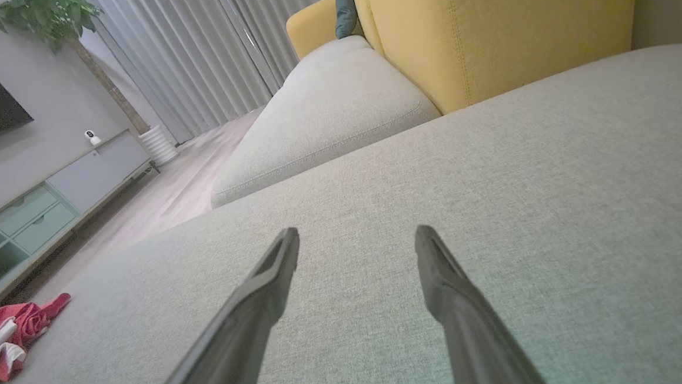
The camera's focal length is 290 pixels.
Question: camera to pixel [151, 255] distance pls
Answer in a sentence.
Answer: Pixel [151, 255] sits about 16.2 inches away.

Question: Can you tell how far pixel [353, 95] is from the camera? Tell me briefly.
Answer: Roughly 28.8 inches from the viewpoint.

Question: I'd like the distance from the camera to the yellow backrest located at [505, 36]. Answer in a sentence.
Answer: It's 17.6 inches away.

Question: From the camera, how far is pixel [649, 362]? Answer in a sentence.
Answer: I'd estimate 4.2 inches.

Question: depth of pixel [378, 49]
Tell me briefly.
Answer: About 61.1 inches.

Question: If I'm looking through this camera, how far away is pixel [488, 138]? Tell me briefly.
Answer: 11.3 inches from the camera.

